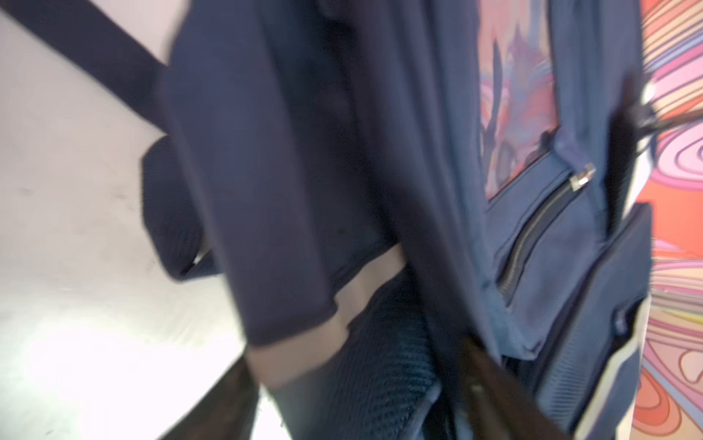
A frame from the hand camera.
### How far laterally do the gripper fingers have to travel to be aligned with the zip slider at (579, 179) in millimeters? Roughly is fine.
Right 138 millimeters.

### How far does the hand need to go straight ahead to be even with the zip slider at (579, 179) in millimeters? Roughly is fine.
Around 80 millimeters.

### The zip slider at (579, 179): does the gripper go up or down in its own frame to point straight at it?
Up.

